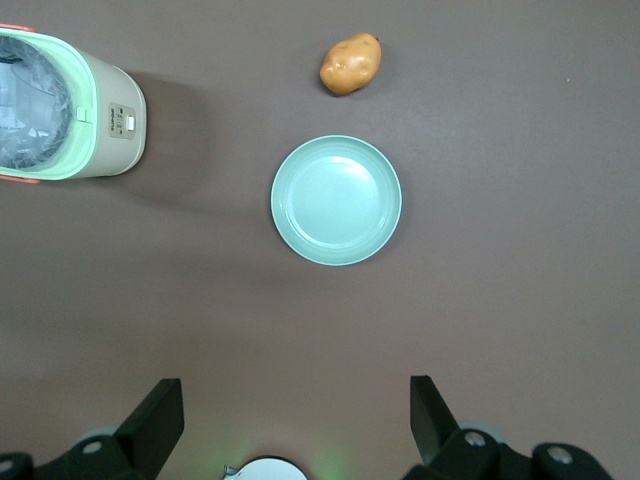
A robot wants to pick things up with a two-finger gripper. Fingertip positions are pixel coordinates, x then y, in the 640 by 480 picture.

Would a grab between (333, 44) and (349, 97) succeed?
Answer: Yes

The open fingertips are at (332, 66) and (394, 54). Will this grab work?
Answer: No

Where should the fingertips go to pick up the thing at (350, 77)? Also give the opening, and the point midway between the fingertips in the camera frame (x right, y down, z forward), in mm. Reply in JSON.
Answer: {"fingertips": [[338, 38], [363, 94]], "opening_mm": 85, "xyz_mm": [38, -247, 544]}

